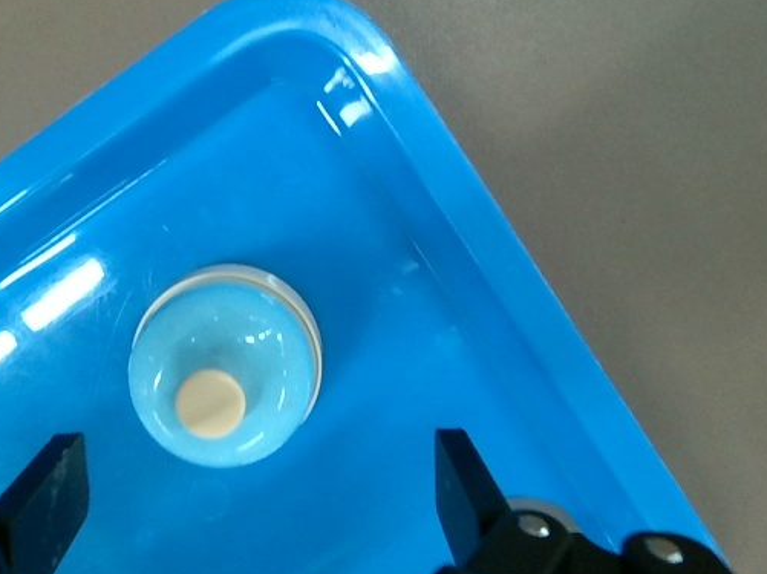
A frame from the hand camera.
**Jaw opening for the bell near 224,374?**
Approx. 5.9 centimeters.

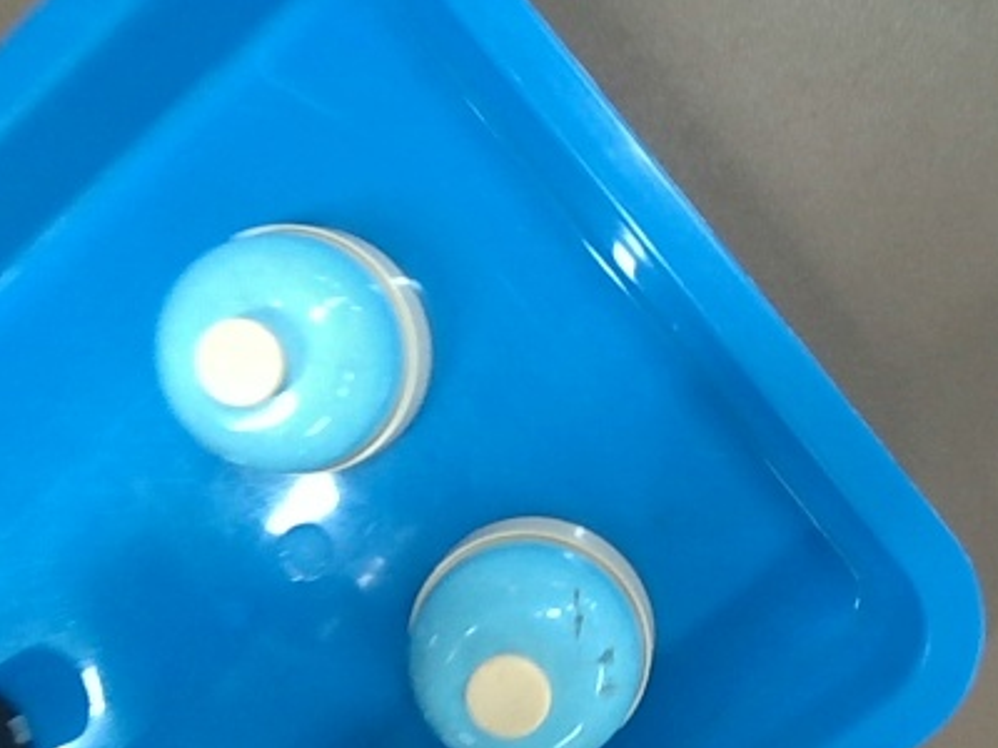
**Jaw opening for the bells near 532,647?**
Approx. 6.3 centimeters.

